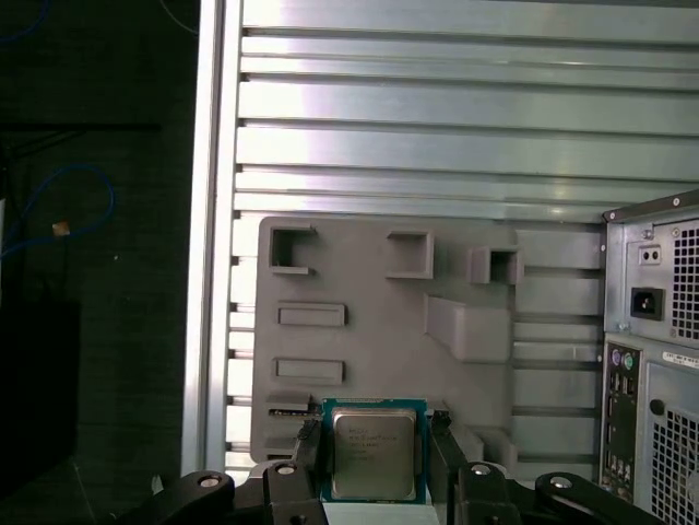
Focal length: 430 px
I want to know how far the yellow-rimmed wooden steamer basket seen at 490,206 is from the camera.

Not in frame

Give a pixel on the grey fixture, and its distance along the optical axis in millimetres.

371,287, 365mm

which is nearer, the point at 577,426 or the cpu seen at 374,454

The cpu seen at 374,454

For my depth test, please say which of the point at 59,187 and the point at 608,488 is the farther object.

The point at 59,187

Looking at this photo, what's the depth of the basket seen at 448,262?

Not in the image

